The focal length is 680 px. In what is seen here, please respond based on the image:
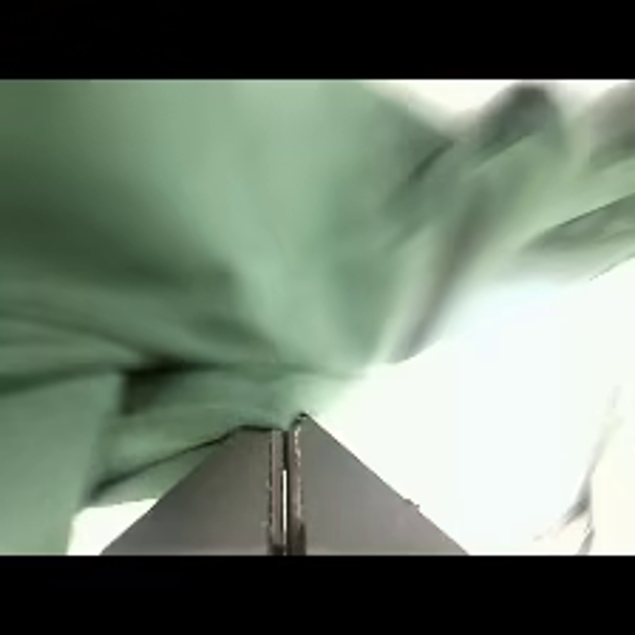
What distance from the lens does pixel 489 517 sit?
0.530 m

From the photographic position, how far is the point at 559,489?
0.618 m

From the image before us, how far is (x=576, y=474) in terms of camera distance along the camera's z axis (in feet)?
2.092

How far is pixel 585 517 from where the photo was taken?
26.21 inches

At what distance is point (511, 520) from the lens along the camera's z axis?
0.562 meters

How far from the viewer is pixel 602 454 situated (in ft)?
2.176

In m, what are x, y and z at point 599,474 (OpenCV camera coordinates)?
(0.295, 0.143, 0.663)

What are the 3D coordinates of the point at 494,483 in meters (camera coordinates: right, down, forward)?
(0.151, 0.118, 0.518)

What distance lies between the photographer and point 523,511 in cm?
57.5

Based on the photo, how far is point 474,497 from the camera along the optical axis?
502 mm

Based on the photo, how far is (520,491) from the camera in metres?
0.557
